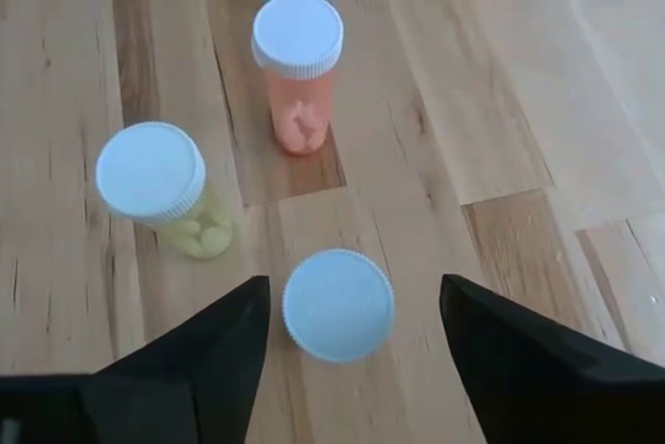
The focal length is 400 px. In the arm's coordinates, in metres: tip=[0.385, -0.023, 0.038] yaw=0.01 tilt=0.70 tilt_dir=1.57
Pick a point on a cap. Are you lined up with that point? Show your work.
Cap: at (338, 306)
Where the gripper would land, going straight down: (364, 289)
Error right in the image ≈ -0.007 m
Error up in the image ≈ -0.007 m
Image right, in the arm's axes = (cos(yaw), sin(yaw)) = (cos(0.01), sin(0.01)) = (1.000, 0.010)
Image up, in the arm's axes = (-sin(yaw), cos(yaw)) = (-0.010, 1.000)
Move = error right × image right + error up × image up = -0.007 × (1.000, 0.010) + (-0.007) × (-0.010, 1.000) = (-0.007, -0.007) m
New position = tip + move = (0.385, -0.023) + (-0.007, -0.007) = (0.378, -0.030) m
Length of the move = √((-0.007)² + (-0.007)²) = 0.010 m
Lined up (within 0.02 m)? 0.010 < 0.02, so yes
